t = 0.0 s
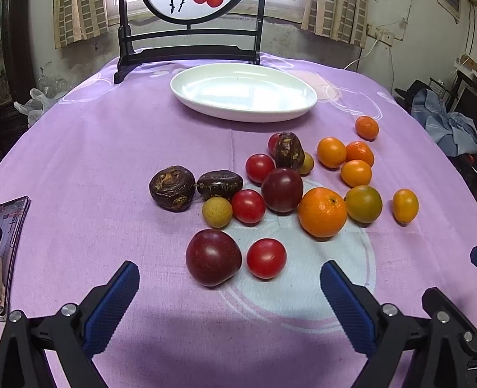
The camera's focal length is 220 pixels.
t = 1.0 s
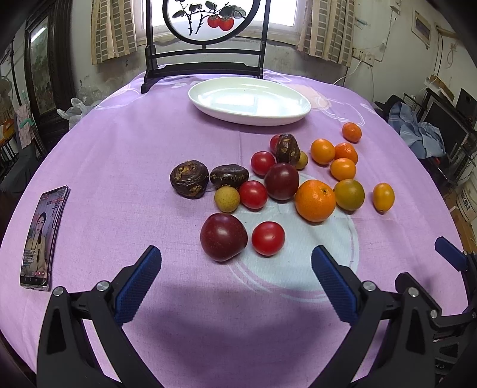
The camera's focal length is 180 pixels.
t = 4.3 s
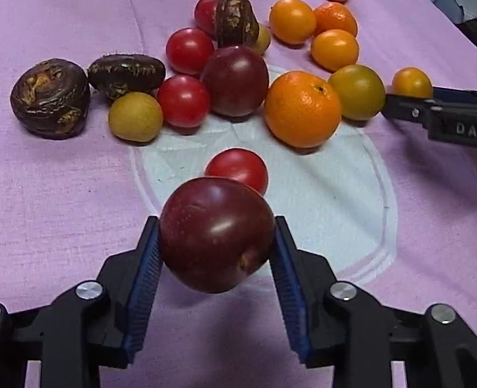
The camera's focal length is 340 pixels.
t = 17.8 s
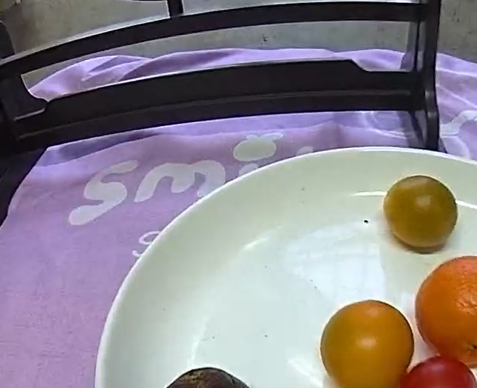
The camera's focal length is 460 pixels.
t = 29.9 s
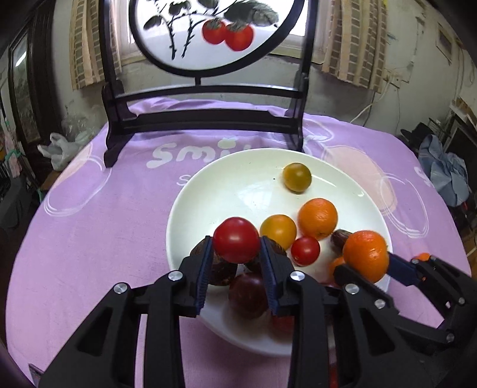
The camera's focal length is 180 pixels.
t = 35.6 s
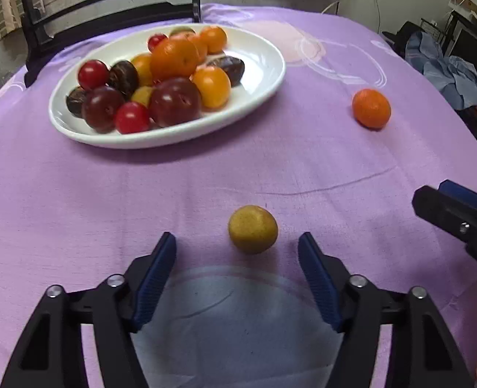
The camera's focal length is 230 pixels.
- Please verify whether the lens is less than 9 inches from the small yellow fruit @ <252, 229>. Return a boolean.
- True
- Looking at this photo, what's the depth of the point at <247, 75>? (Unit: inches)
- Roughly 8.6 inches.
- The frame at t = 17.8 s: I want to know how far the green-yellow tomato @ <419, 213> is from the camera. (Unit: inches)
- Roughly 8.5 inches.
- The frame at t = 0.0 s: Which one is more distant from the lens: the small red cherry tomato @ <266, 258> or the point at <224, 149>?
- The point at <224, 149>.
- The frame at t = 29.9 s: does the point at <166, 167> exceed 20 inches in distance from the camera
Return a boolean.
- False
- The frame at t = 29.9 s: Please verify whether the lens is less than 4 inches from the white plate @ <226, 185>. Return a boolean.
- False
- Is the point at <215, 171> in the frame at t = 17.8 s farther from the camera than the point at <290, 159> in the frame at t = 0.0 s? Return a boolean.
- True
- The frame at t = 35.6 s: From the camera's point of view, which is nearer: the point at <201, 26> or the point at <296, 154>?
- The point at <296, 154>.
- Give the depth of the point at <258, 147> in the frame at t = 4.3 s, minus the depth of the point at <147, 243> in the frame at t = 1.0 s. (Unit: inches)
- 1.2 inches.
